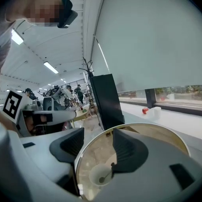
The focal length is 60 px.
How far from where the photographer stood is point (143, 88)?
68.1 centimetres

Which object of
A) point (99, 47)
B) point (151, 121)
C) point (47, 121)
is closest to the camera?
point (47, 121)

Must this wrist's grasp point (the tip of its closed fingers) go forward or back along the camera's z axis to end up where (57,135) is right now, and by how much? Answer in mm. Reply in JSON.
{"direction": "back", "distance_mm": 54}

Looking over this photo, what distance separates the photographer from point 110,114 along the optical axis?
0.985m

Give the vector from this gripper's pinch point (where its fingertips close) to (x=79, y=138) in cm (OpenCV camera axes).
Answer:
(-2.2, 0.6, -2.8)

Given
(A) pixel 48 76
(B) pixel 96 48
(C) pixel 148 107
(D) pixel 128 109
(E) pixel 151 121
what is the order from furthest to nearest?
(A) pixel 48 76
(B) pixel 96 48
(D) pixel 128 109
(C) pixel 148 107
(E) pixel 151 121

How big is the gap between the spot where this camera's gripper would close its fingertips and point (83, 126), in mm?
1821

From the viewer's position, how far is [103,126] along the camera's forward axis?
3.238ft

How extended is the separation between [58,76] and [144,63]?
189.79 inches

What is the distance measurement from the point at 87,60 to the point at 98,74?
1.241 metres

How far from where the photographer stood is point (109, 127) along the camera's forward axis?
993 mm

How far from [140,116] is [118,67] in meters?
0.917

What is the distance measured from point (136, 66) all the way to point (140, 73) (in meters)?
0.106

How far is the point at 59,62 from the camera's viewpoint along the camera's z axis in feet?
7.489

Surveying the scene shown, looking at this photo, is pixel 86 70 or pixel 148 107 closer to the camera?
pixel 148 107

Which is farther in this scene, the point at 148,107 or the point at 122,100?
the point at 122,100

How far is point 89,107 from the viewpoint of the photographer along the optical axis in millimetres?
1939

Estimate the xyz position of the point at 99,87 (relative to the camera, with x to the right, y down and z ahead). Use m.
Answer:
(-0.027, -0.203, 0.900)

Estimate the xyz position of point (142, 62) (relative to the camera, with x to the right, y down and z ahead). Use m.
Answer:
(0.492, -0.454, 0.545)

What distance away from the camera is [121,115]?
1050 millimetres

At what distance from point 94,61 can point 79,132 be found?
9.002 feet

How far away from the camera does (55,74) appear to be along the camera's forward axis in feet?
10.491

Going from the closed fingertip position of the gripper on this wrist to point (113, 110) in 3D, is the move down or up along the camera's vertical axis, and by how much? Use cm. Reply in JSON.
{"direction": "down", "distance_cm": 12.0}

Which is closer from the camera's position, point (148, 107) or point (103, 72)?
point (148, 107)

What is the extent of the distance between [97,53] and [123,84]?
4.836ft

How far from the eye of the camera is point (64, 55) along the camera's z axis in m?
2.029

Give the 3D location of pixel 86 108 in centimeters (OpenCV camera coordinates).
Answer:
(-46.1, 22.9, 182.3)
